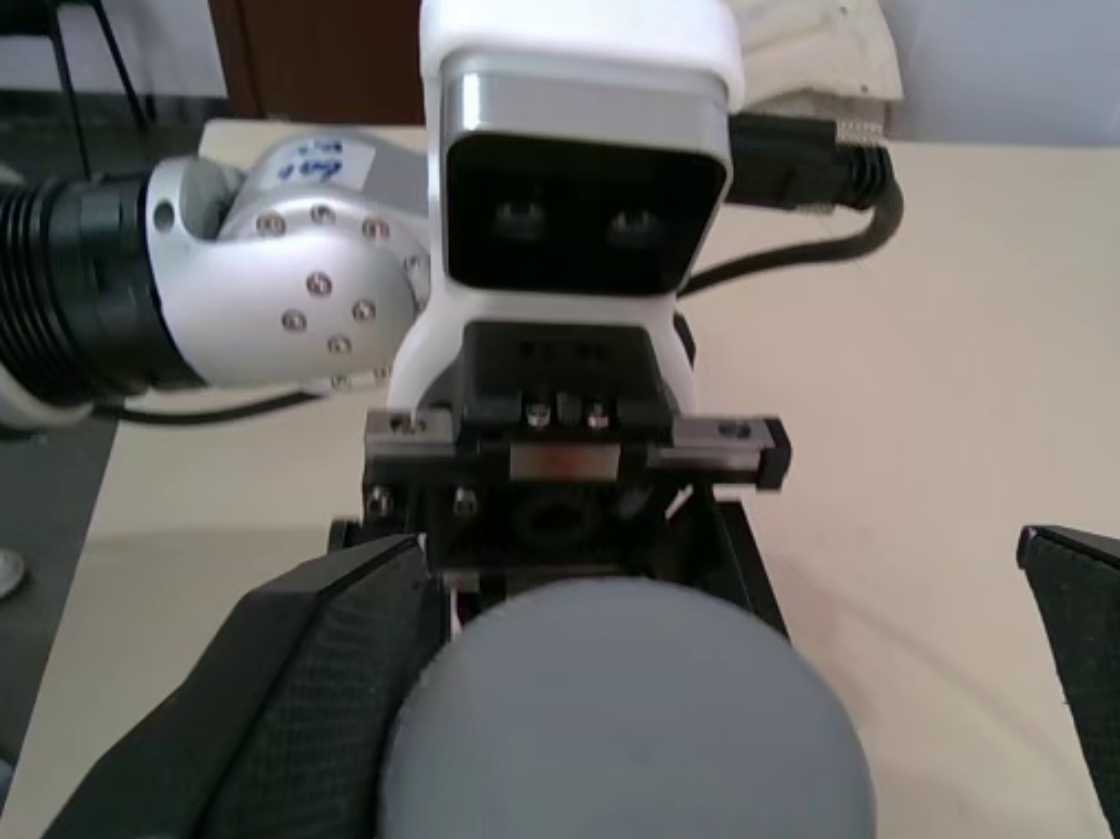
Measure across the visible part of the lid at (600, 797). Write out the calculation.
Actual size: about 4.5 cm
Opposite edges: (381, 797), (873, 797)
Size in pixels = 873 - 381 = 492 px
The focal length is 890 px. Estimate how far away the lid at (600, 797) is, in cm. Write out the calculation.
Distance from the camera = focal length * actual size / size in pixels = 890 * 4.5 / 492 = 8.1 cm
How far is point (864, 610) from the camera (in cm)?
34.2
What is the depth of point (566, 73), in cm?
12.2
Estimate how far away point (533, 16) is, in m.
0.12
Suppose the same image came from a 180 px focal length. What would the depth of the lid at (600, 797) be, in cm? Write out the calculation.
Distance from the camera = focal length * actual size / size in pixels = 180 * 4.5 / 492 = 1.6 cm
